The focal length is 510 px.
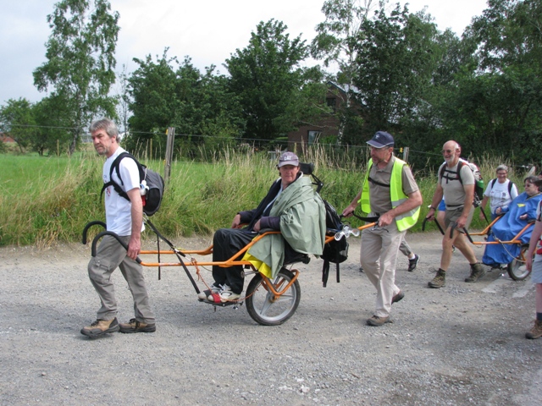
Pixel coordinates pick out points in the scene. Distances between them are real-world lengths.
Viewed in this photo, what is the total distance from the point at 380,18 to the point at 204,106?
1709cm

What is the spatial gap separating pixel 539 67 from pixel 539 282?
34561 mm

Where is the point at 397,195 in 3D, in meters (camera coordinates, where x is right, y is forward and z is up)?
(1.34, 5.44, 0.08)

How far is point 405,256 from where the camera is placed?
930cm

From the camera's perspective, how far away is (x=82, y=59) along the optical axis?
43.6 meters

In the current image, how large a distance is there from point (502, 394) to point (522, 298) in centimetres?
325

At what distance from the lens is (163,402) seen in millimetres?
3543

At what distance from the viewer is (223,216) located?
9.88 meters

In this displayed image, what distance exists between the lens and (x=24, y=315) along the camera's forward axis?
5277 mm

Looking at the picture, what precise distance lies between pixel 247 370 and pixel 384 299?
1.96 metres

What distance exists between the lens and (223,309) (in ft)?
19.1

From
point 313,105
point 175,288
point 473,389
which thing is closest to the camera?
point 473,389

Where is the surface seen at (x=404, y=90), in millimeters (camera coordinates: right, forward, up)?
(9388, 36188, 7898)

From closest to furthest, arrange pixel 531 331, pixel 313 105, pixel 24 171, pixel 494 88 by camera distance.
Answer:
1. pixel 531 331
2. pixel 24 171
3. pixel 494 88
4. pixel 313 105

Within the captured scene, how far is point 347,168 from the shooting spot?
41.4ft

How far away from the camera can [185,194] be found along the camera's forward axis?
9797 mm

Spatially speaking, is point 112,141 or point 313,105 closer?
point 112,141

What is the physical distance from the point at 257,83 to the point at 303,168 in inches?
1896

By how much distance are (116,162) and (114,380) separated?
1806 millimetres

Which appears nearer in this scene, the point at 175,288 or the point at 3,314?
the point at 3,314

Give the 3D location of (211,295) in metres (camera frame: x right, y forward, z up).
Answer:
(-0.57, 4.88, -0.88)

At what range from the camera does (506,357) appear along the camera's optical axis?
4691mm

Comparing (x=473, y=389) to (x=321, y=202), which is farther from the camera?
(x=321, y=202)
